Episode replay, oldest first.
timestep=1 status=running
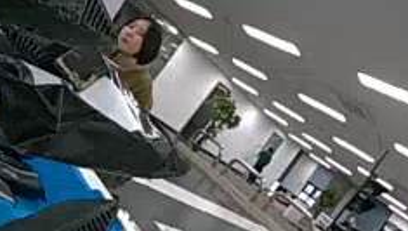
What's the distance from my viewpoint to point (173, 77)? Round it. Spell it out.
seven hundred eighty-nine centimetres
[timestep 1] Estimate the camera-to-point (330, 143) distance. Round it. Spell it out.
seven hundred sixty-six centimetres
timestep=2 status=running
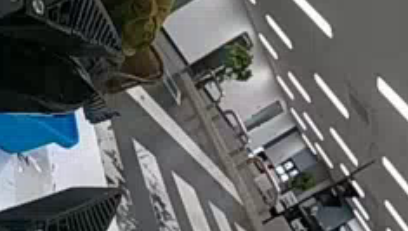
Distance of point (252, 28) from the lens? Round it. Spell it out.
seven hundred one centimetres
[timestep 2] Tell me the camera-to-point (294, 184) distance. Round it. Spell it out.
seven hundred twenty-four centimetres
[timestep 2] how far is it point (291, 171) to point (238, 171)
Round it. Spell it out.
one hundred seven centimetres
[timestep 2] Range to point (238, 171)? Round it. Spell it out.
six hundred ninety-eight centimetres
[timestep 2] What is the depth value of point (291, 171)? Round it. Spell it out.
seven hundred twenty-two centimetres
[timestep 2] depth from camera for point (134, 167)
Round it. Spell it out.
three hundred fifteen centimetres
